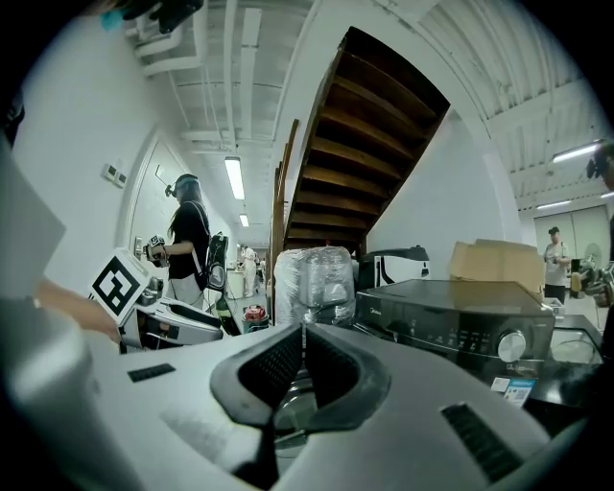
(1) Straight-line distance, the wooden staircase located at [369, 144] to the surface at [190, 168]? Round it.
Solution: 2.1 m
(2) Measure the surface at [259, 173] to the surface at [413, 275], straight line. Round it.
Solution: 2.6 m
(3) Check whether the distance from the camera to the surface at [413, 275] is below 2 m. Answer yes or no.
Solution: yes
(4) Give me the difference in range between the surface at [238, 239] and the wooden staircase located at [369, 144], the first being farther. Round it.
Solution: 3.2 m
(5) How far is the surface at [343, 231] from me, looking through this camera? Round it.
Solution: 2.1 m
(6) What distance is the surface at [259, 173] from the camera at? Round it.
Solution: 2.2 m
